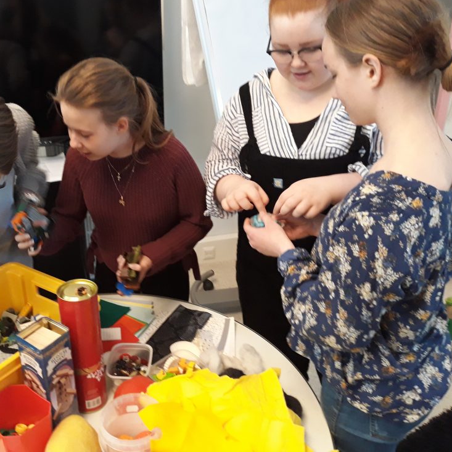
**Question:** how long is the red metal canister actually, not in the image
**Answer:** It measures roughly 23.0cm.

**Question:** How wide does the cardboard box near (49, 365) measure?
**Answer:** I'd put it at 8.2cm.

**Question:** depth from camera for the red metal canister
**Answer:** Approximately 121.7cm.

**Question:** What is the true length of the cardboard box near (49, 365), not its size in pixels?
**Answer:** It's about 16.7cm long.

